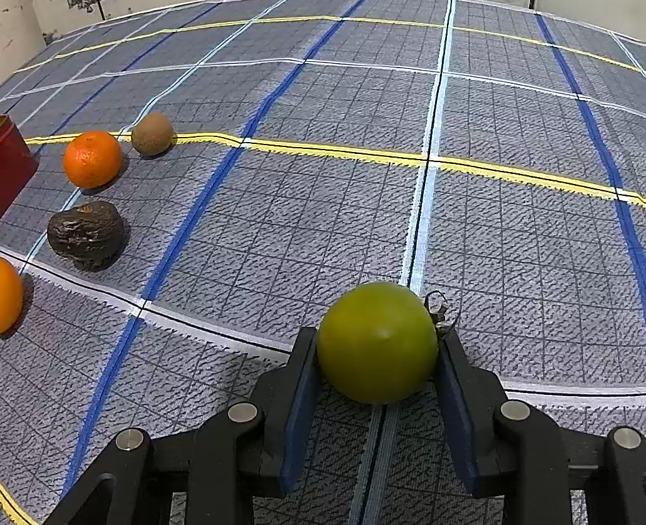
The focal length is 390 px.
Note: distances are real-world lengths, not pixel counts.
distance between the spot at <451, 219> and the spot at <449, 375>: 8.6 centimeters
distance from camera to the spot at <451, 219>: 15.9 centimeters
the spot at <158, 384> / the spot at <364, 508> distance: 8.3 centimeters
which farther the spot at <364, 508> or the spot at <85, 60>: The spot at <85, 60>
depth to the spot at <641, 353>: 10.7 centimeters
